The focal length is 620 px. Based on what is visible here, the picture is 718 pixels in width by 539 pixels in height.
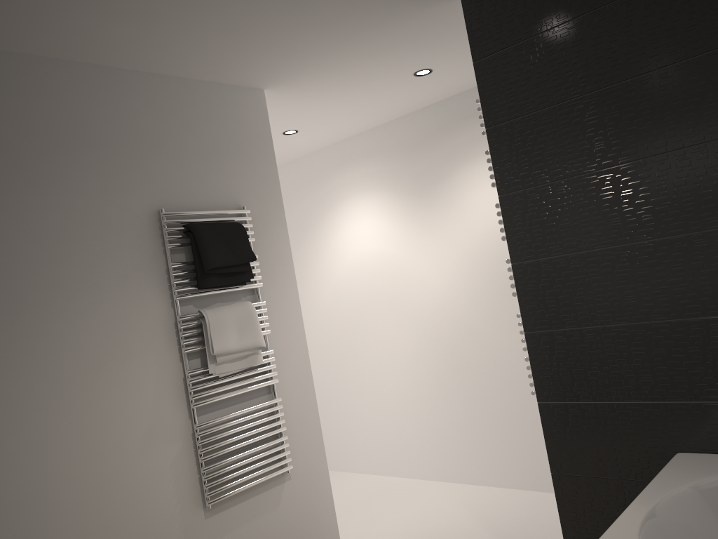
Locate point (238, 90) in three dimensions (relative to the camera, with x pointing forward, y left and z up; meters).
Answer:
(3.15, 0.61, 0.80)

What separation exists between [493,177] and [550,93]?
413mm

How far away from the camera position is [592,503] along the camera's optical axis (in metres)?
2.35

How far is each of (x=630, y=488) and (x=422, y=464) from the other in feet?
7.59

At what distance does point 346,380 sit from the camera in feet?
15.9

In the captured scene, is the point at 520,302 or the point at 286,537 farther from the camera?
the point at 286,537

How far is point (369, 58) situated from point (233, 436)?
1915mm

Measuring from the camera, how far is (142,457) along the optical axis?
247cm

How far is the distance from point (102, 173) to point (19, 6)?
695 mm

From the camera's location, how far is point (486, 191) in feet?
12.8

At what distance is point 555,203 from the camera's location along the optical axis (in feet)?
7.75

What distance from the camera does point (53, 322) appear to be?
231cm

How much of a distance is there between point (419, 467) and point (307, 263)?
178 cm

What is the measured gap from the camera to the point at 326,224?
16.0 feet

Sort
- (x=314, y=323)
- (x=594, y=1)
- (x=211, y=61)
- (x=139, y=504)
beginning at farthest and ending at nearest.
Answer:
(x=314, y=323)
(x=211, y=61)
(x=139, y=504)
(x=594, y=1)

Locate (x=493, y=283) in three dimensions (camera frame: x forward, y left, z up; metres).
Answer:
(3.92, -0.85, -0.22)

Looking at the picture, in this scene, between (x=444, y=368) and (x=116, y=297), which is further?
(x=444, y=368)

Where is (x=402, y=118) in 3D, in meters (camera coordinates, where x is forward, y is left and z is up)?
(4.30, -0.30, 0.90)

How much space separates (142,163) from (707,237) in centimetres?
220

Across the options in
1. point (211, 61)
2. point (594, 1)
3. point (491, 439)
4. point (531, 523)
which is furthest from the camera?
point (491, 439)

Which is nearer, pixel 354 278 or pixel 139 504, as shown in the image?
pixel 139 504

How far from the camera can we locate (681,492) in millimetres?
1824

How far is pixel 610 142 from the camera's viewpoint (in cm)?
221
